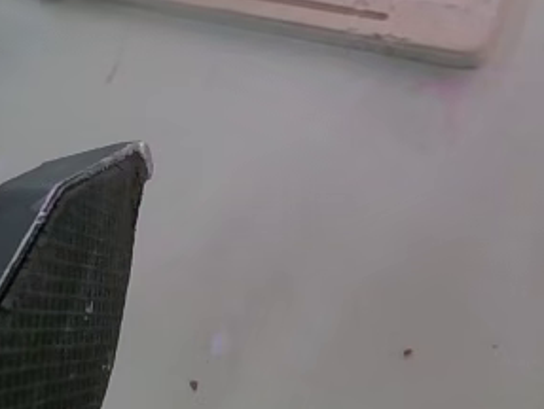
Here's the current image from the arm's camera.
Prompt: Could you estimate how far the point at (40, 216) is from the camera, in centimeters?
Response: 7.4 cm from the camera.

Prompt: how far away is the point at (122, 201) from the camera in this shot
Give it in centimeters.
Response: Maybe 9.6 cm.

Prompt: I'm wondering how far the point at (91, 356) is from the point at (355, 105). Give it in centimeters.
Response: Around 14.7 cm, point to point.

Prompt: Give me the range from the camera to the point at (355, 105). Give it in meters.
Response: Roughly 0.217 m from the viewpoint.

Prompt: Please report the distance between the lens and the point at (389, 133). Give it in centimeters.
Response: 20.9 cm from the camera.

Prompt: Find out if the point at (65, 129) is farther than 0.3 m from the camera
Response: no

